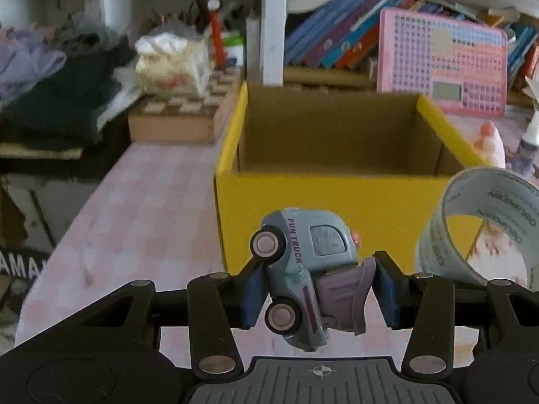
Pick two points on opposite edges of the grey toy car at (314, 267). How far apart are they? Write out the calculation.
Real span ≈ 4.7 cm
Opposite edges: (303, 209), (327, 328)
Span in pixels = √((327 − 303)² + (328 − 209)²) = 121 px
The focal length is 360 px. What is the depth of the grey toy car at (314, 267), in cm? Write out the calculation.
Depth = focal length × real span ÷ span in pixels = 360 × 4.7 ÷ 121 = 14.0 cm
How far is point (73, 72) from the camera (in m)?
0.51
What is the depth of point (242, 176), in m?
0.26
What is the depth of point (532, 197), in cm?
18.7
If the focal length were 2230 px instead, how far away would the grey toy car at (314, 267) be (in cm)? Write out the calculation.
Depth = focal length × real span ÷ span in pixels = 2230 × 4.7 ÷ 121 = 86.6 cm
